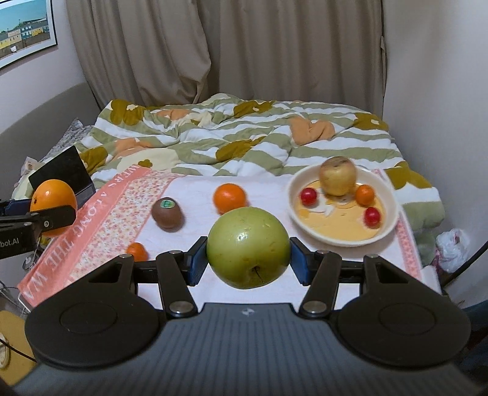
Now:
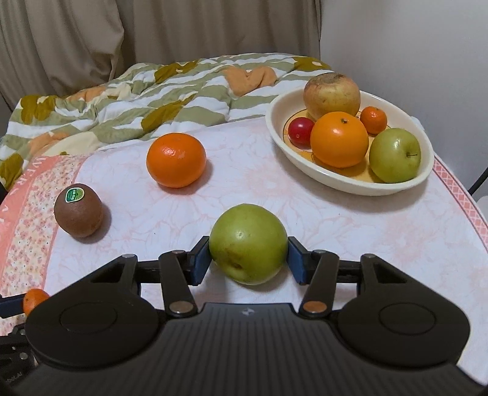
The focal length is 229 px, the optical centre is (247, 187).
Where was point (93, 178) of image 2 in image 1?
[177, 194]
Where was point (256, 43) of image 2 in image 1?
[327, 92]
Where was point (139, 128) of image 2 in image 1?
[214, 157]
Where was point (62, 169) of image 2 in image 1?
[154, 181]
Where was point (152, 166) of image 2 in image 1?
[216, 200]
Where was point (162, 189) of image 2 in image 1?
[219, 213]
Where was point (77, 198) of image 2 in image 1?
[169, 206]
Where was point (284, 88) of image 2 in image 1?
[338, 145]
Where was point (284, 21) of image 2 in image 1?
[354, 74]
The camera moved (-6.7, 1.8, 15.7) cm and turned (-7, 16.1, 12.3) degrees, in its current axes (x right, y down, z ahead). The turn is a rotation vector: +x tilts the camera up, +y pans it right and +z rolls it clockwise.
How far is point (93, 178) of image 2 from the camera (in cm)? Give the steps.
Match in image 1: (177, 194)
Lens distortion: too large to triangulate
Depth by eye ≈ 23.9 cm
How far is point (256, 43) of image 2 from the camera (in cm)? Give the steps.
Match in image 1: (327, 92)
Lens distortion: too large to triangulate
Depth by eye ≈ 118.7 cm
